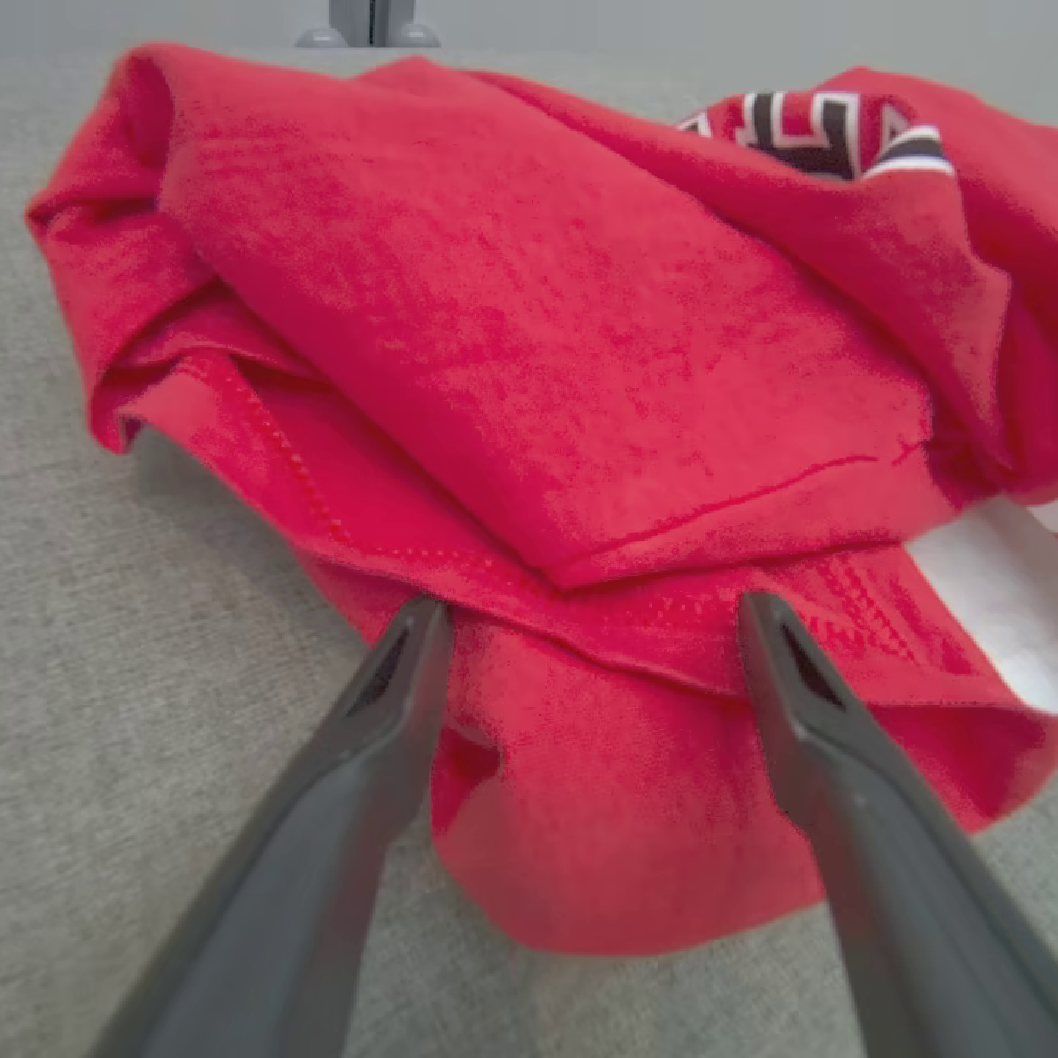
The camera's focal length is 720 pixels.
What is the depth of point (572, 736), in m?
0.10
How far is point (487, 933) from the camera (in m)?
0.12
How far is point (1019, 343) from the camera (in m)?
0.14
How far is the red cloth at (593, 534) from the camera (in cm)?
12.5
